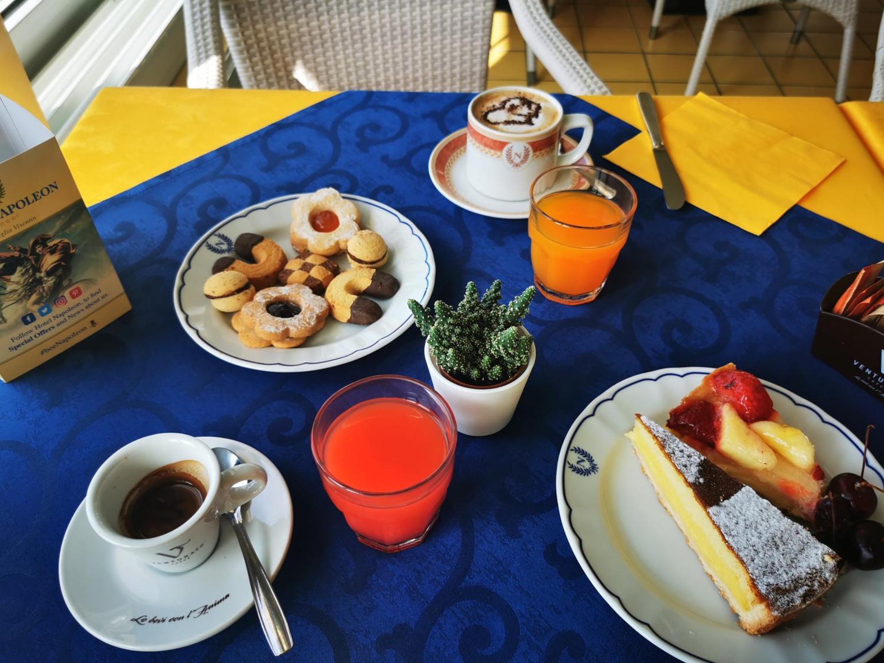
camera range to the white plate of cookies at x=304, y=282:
0.601 metres
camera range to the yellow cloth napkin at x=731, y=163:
0.698 metres
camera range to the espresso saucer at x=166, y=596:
0.455 metres
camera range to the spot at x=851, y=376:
0.555 metres
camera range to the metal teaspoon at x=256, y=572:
0.453 metres
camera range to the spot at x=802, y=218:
0.660 metres
